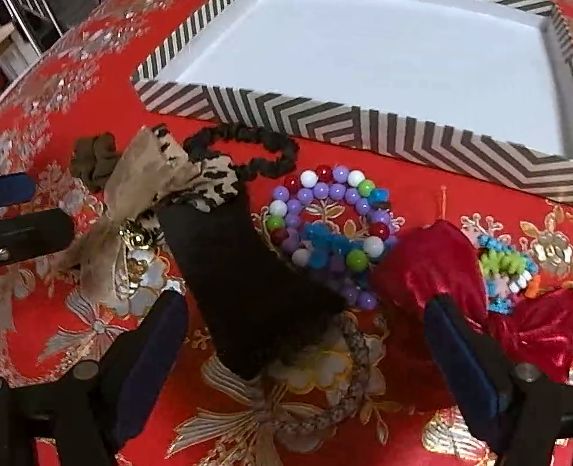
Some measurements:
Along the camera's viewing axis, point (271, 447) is 14.3 centimetres out.
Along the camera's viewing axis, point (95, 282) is 19.3 centimetres out.
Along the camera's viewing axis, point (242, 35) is 31.2 centimetres out.
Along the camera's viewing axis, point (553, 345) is 12.3 centimetres out.
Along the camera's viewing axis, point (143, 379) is 8.0 centimetres out.
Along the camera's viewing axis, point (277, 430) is 14.7 centimetres out.
